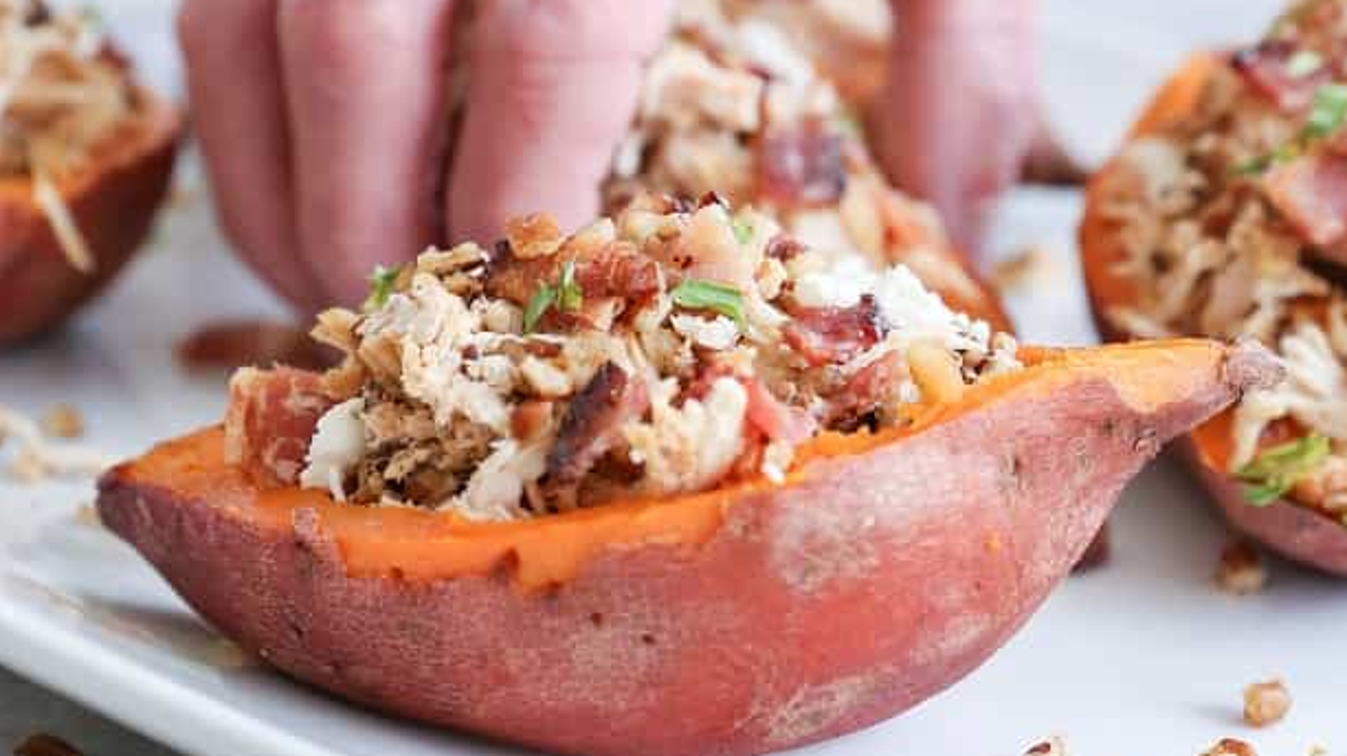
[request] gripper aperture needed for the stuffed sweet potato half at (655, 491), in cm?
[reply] About 6.6 cm
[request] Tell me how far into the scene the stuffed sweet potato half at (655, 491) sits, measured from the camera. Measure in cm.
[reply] About 59.1 cm
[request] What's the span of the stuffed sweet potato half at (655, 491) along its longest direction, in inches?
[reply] About 5.4 in
